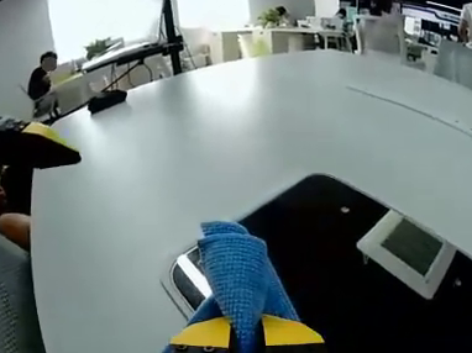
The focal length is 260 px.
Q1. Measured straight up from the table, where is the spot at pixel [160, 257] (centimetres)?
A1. It's 0.0 centimeters up.

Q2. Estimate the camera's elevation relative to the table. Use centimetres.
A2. The camera is at 13.9 centimeters.

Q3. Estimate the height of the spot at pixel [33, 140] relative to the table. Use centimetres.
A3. Its height is 9.9 centimeters.

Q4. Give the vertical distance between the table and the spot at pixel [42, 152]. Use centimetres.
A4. It's 8.8 centimeters up.

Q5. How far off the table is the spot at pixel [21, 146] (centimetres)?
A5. Its height is 9.8 centimeters.

